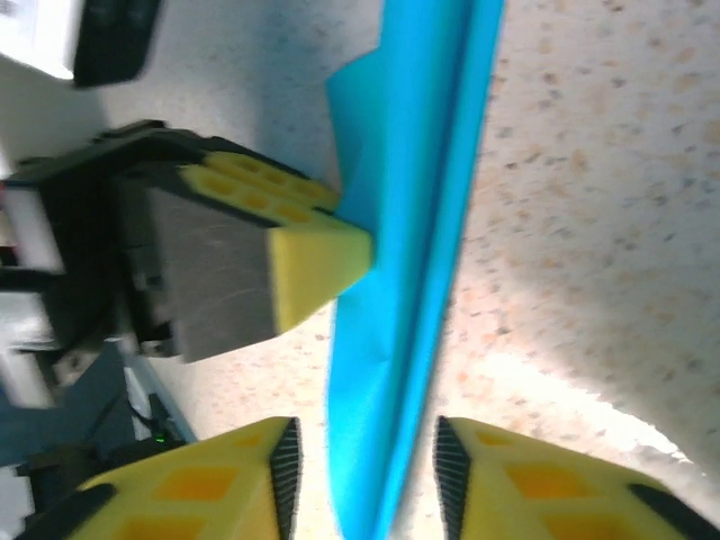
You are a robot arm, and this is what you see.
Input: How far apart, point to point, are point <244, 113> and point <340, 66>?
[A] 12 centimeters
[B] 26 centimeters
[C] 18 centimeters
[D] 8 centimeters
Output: [D]
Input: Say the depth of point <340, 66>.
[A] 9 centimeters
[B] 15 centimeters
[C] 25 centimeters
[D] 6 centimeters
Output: [B]
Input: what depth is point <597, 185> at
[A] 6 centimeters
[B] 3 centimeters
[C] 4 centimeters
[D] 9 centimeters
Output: [D]
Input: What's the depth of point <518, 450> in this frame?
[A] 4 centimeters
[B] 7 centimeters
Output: [B]
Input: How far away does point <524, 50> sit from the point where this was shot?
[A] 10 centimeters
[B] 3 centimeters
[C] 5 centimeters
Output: [A]
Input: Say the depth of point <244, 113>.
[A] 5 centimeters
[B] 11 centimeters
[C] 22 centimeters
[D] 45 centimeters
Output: [C]
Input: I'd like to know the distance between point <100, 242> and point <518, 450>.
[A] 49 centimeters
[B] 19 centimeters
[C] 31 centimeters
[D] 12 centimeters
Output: [D]
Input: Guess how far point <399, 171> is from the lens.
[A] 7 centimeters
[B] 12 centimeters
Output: [B]
